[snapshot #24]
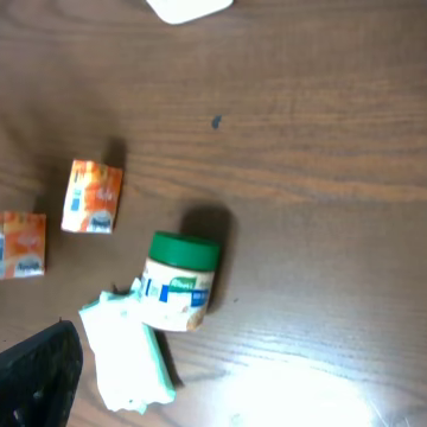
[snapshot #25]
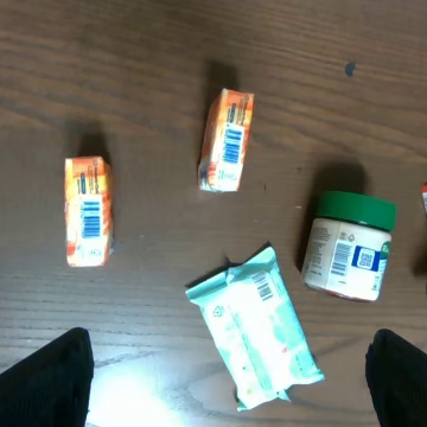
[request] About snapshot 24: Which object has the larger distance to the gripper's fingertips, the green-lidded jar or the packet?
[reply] packet
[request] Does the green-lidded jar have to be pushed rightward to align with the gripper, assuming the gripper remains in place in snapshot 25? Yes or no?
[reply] No
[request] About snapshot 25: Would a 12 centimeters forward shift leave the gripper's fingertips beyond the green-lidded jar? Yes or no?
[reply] No
